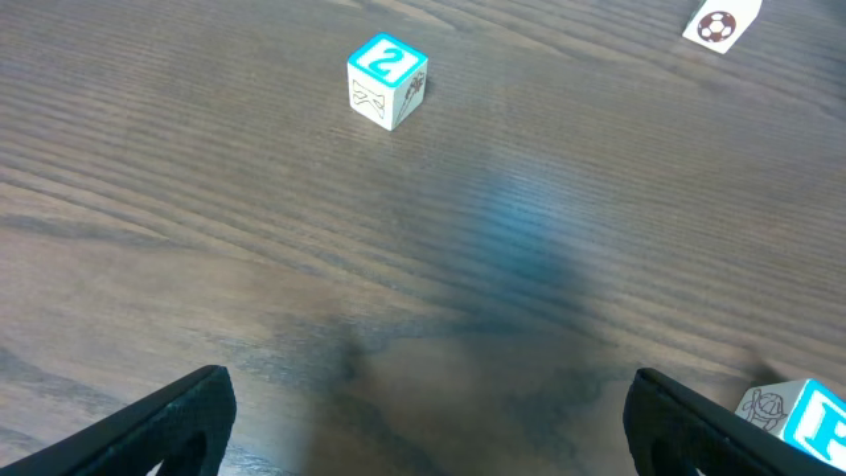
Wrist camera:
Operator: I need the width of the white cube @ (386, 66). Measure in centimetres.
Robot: About 4.3 cm.
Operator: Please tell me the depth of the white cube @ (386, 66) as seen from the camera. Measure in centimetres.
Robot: About 20.6 cm.
